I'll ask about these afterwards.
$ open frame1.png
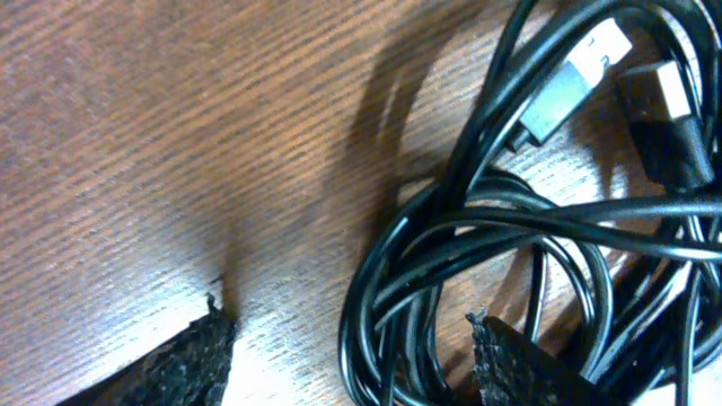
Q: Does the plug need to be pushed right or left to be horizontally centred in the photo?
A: left
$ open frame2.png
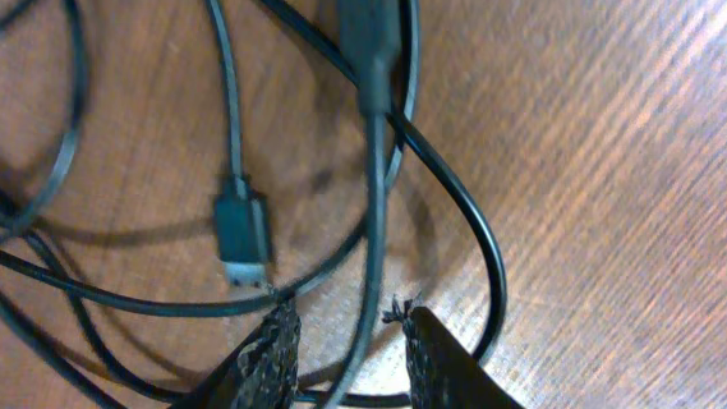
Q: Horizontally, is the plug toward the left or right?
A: left
